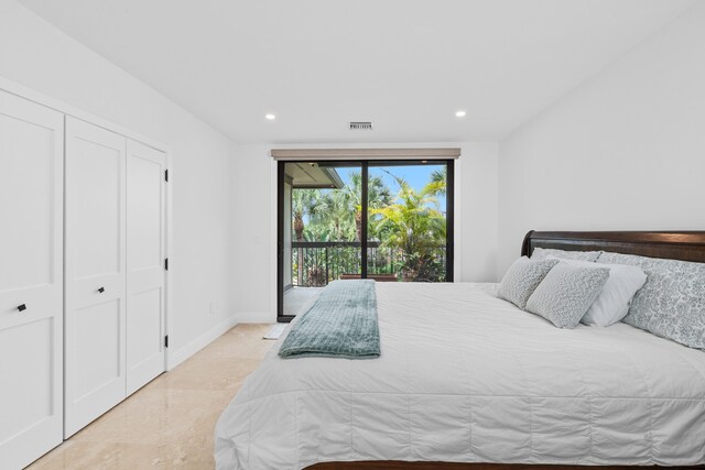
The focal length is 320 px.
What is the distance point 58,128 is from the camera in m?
1.87

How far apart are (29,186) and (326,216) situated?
10.1 ft

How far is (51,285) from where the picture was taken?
1831 mm

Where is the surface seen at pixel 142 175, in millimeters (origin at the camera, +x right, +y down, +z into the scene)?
(-1719, -487, 2590)

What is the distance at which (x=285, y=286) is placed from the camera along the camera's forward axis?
4457 millimetres

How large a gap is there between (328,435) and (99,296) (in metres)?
1.95

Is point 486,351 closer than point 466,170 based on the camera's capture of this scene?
Yes

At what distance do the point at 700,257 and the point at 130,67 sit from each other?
362 cm

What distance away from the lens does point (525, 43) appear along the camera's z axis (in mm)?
1979

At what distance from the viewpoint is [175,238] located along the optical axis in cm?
303

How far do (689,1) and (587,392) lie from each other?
2.02m

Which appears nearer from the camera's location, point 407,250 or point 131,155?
point 131,155

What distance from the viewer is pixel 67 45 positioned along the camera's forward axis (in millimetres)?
1936

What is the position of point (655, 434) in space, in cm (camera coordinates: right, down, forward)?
(111, 73, 116)

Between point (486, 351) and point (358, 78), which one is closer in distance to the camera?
point (486, 351)

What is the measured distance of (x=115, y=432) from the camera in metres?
1.99

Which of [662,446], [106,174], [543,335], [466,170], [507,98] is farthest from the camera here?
[466,170]

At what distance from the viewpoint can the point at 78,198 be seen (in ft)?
6.64

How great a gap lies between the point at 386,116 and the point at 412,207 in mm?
1484

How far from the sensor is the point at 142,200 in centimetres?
260

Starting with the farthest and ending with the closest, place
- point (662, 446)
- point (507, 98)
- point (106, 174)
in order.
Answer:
point (507, 98)
point (106, 174)
point (662, 446)

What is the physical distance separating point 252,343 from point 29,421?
191 cm

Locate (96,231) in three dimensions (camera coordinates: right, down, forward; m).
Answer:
(-1.75, -0.02, 2.16)
